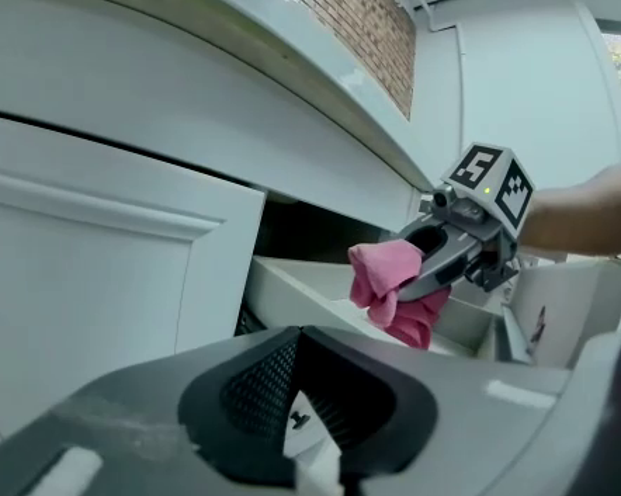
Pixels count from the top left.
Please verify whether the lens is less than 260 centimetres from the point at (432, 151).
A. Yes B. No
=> A
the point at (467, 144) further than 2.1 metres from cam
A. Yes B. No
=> B
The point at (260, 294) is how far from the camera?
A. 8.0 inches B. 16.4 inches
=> A
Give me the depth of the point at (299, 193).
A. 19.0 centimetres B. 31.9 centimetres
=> A
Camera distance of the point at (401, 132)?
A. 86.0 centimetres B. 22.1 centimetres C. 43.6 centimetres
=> B
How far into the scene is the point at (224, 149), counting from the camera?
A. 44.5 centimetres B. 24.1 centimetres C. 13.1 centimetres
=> C
